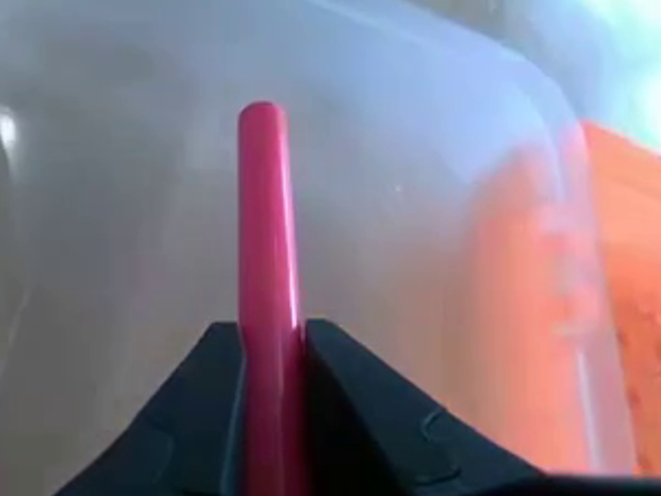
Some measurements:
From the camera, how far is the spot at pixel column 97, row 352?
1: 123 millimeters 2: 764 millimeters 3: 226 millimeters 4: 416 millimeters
1
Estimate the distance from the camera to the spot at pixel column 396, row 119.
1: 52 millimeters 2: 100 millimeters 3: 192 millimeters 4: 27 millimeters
3
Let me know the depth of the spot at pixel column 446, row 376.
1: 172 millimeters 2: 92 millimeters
1
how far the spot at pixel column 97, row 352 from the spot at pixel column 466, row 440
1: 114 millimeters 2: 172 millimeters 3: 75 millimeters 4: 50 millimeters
3
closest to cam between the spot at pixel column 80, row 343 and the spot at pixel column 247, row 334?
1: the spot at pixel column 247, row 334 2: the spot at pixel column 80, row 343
1
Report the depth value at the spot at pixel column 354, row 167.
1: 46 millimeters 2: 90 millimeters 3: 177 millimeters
3
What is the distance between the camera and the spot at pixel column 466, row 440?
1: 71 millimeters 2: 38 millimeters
1
